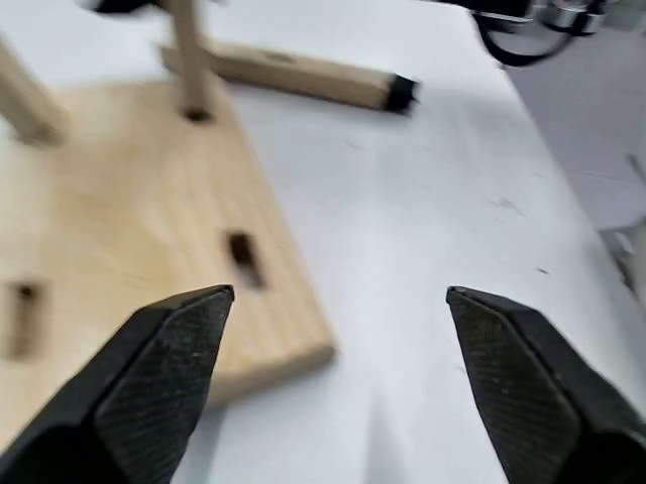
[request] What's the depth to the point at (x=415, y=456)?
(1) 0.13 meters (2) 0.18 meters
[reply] 1
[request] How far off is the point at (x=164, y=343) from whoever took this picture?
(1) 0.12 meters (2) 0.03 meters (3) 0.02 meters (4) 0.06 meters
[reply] 4
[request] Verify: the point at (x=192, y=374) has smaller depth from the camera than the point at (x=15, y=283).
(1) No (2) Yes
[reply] 2
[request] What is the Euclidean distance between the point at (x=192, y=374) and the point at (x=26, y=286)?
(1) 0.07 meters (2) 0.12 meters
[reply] 2
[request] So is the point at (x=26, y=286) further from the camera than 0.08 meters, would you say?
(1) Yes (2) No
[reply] 1
